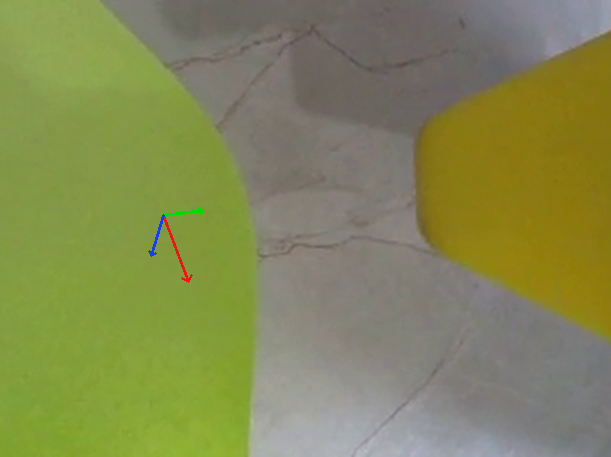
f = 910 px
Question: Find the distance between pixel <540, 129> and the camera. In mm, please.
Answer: 88

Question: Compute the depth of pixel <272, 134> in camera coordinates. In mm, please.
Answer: 151

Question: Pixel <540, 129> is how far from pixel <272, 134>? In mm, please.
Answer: 69

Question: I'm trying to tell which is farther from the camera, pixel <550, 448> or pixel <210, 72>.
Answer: pixel <550, 448>

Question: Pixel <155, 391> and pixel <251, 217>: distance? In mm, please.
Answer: 33

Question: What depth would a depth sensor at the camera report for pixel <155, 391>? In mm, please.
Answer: 135

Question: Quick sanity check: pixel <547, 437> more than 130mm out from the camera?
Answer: Yes.

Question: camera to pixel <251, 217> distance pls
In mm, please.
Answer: 148

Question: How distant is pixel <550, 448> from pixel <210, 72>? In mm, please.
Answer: 116

